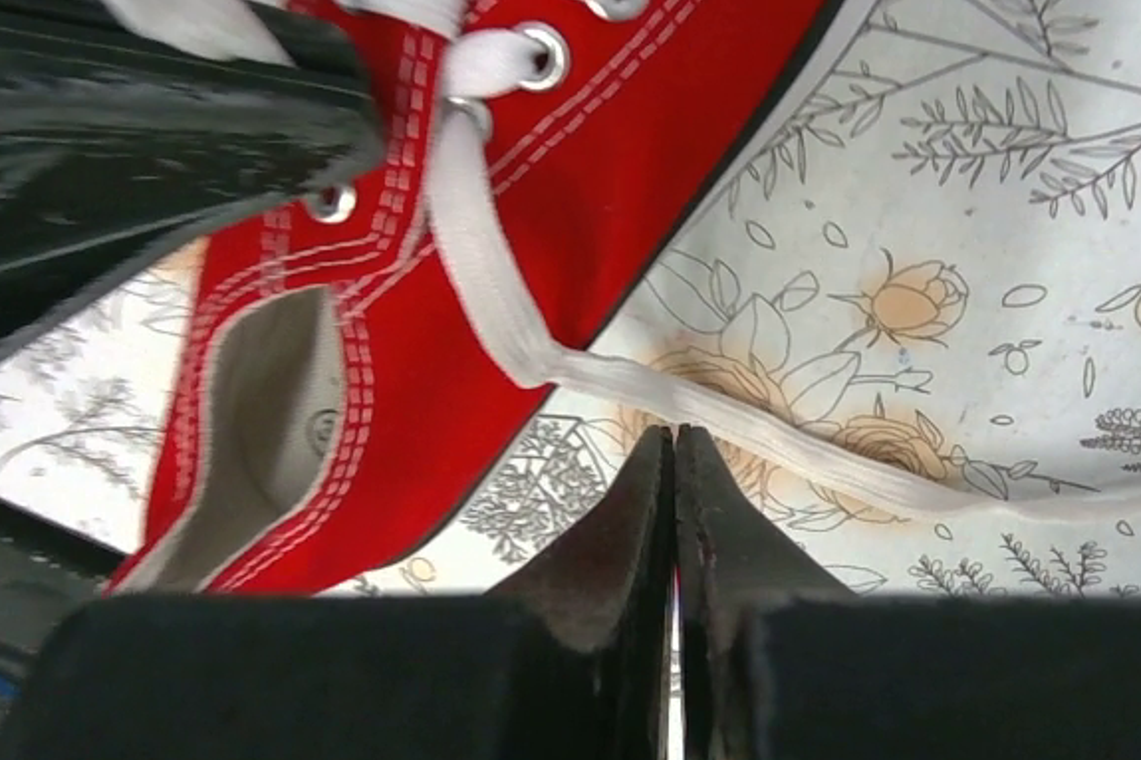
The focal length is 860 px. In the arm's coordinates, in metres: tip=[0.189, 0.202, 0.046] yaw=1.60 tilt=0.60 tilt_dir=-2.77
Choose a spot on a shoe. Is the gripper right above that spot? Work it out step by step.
Shoe: at (626, 112)
Spot straight below the gripper: (724, 358)
Gap right in the picture ≈ -0.008 m
Gap up in the picture ≈ 0.055 m
Picture right, in the arm's axes = (cos(yaw), sin(yaw)) = (cos(1.60), sin(1.60)) = (-0.029, 1.000)
Picture up, in the arm's axes = (-sin(yaw), cos(yaw)) = (-1.000, -0.029)
Move = gap right × picture right + gap up × picture up = -0.008 × (-0.029, 1.000) + 0.055 × (-1.000, -0.029) = (-0.055, -0.010) m
Goal = tip + move = (0.189, 0.202) + (-0.055, -0.010) = (0.134, 0.192) m
Distance to move = √((-0.055)² + (-0.010)²) = 0.056 m
Lined up (within 0.02 m)? 0.056 ≥ 0.02, so no
